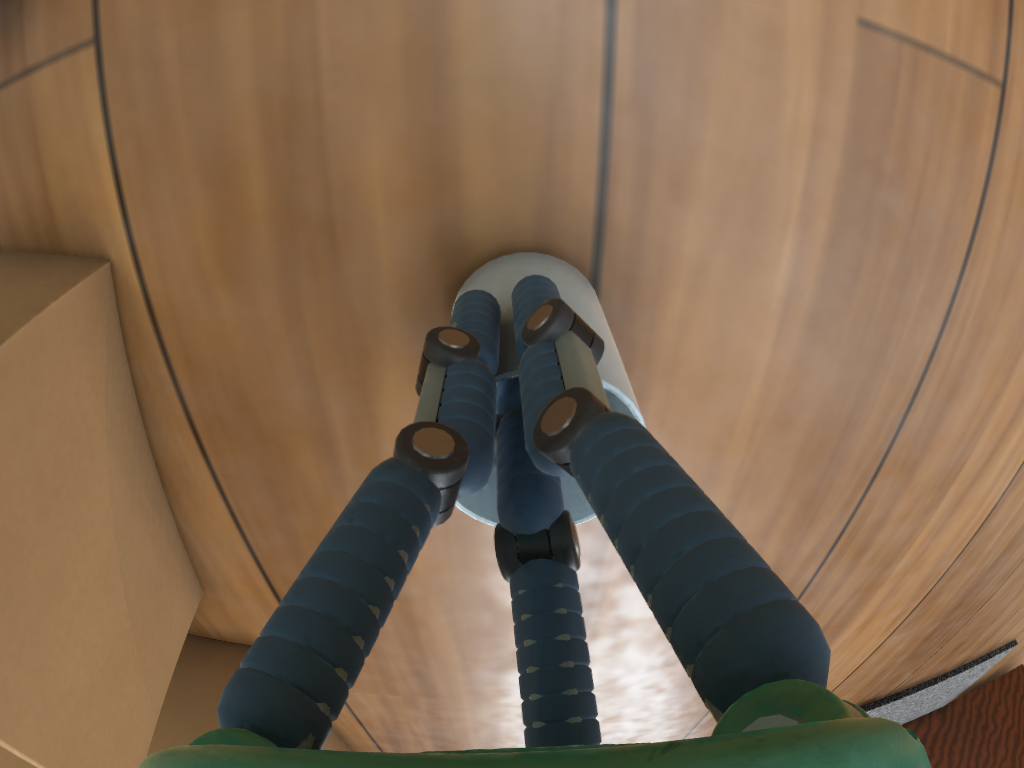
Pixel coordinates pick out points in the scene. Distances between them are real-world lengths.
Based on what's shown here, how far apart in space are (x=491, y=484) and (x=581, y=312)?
7.4 cm

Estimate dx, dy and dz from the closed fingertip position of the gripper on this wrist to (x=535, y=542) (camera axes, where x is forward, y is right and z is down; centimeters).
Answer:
(-5.4, 0.6, 5.2)

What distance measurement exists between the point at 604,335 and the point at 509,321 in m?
0.036

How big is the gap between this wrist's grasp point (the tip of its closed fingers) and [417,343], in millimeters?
101

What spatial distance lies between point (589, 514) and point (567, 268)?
0.346ft

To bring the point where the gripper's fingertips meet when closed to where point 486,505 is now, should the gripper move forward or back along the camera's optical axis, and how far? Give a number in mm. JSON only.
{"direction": "forward", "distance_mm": 22}

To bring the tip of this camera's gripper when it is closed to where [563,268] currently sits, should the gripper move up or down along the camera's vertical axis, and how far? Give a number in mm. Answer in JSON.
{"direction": "up", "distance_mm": 33}

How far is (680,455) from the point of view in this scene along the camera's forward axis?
303 millimetres

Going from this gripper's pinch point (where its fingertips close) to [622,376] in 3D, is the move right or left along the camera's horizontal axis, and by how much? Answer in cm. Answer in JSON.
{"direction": "right", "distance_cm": 3.6}

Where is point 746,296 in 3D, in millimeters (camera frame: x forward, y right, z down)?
(244, 120, -45)

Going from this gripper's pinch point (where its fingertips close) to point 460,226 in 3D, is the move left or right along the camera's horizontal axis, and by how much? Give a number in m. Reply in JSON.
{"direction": "left", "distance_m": 0.023}

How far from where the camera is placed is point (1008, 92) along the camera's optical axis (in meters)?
0.165

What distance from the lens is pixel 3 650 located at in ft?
0.442

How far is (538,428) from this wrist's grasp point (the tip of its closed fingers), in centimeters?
7.2

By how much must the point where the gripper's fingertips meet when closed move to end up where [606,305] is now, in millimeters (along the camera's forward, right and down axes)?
(80, 46, -21)

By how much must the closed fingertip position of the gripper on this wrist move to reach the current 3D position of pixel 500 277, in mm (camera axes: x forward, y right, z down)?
(42, -4, -27)

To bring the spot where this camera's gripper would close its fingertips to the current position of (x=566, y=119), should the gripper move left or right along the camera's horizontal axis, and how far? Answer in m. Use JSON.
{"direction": "right", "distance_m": 0.023}

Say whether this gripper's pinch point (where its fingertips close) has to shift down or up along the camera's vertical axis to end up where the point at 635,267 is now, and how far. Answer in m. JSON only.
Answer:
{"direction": "up", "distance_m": 0.038}

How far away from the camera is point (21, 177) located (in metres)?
0.184

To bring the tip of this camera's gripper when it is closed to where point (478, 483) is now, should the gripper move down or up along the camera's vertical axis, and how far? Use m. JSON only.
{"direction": "down", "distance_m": 0.037}
